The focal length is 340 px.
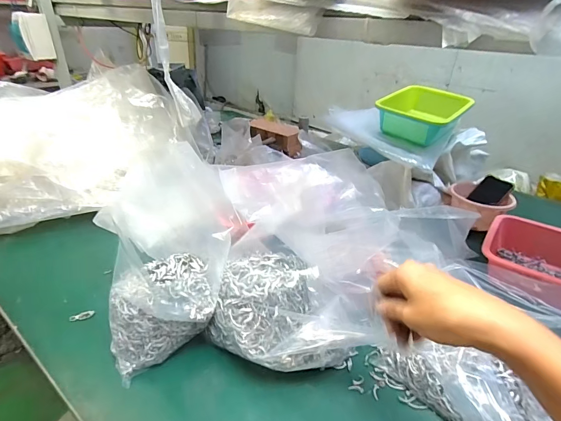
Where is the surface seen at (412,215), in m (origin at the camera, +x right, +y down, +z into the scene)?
(0.238, 0.008, 0.615)

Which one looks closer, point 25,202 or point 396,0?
point 396,0

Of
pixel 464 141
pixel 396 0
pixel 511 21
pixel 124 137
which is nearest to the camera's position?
pixel 511 21

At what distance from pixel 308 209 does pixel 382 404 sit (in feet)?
1.210

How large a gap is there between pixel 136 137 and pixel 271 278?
0.567 metres

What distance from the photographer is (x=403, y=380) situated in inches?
19.04

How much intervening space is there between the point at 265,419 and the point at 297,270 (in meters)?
0.195

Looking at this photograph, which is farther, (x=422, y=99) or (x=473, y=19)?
(x=422, y=99)

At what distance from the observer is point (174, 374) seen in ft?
1.614

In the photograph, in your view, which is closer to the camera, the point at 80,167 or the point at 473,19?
the point at 473,19

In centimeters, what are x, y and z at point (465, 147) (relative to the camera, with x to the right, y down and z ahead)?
(50.3, -17.2, 92.7)

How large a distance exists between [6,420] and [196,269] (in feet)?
3.787

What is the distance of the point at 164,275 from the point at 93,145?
0.479 m

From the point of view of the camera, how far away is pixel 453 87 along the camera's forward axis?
84.20 inches

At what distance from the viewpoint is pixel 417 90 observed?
42.87 inches

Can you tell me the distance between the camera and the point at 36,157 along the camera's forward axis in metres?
0.716

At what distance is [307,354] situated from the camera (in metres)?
0.461

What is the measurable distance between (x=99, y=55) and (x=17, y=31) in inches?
9.47

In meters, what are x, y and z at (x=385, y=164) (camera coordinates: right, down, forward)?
(0.260, -0.115, 0.848)

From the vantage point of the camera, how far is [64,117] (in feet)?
2.624

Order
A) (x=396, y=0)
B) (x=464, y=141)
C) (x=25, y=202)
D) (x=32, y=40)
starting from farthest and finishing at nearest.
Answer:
(x=32, y=40) > (x=464, y=141) > (x=25, y=202) > (x=396, y=0)

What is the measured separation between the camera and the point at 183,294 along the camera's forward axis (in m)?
0.464

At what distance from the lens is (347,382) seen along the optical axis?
19.17 inches
